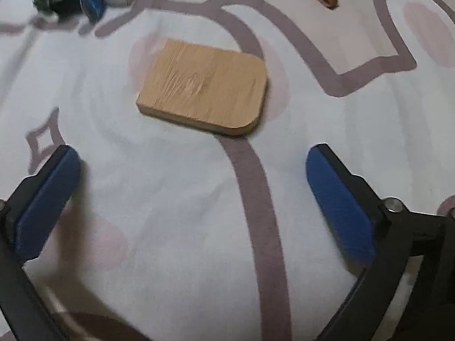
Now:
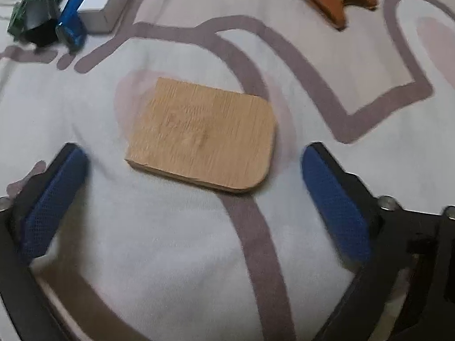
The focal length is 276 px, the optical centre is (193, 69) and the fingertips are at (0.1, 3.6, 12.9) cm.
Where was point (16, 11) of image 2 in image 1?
out of view
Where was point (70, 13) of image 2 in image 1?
out of view
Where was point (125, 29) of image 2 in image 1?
[141, 2]
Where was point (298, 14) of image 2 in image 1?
out of view
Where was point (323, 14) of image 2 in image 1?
out of view
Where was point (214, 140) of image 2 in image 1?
[213, 88]
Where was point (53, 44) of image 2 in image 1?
[75, 14]
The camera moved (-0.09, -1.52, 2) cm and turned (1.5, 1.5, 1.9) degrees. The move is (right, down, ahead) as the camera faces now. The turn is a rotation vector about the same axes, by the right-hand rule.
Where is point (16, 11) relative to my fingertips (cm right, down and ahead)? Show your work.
Match in image 1: out of view, so can't triangulate
Depth ≈ 16.6 cm
Right of the camera ≈ -12.8 cm
Down from the camera ≈ -4.2 cm
From the fingertips = (right, down, depth) - fingertips = (-12.8, -4.2, 16.6) - (0.1, 3.6, 12.9) = (-12.9, -7.8, 3.7) cm
Would the fingertips close on that exact spot? no
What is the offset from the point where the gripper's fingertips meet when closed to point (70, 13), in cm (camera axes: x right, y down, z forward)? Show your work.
Match in image 1: out of view, so can't triangulate
Depth ≈ 15.1 cm
Right of the camera ≈ -7.4 cm
Down from the camera ≈ -3.4 cm
From the fingertips = (right, down, depth) - fingertips = (-7.4, -3.4, 15.1) - (0.1, 3.6, 12.9) = (-7.5, -7.0, 2.2) cm
Would the fingertips close on that exact spot? no
